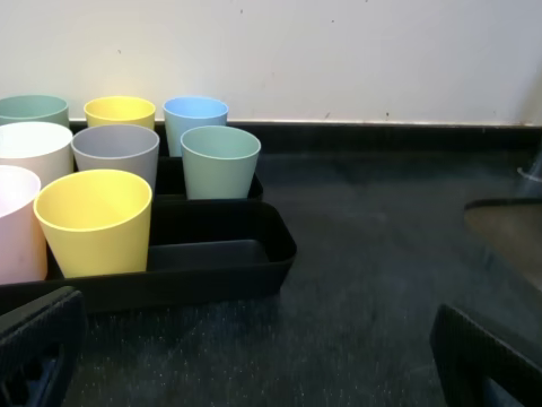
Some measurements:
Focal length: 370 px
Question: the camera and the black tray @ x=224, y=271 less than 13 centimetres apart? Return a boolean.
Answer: false

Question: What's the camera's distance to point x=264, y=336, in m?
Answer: 0.268

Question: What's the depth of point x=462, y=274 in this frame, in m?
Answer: 0.365

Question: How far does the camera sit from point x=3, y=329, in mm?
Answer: 69

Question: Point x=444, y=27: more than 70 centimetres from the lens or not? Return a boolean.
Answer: false

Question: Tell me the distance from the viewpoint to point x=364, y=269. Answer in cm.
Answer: 34.7

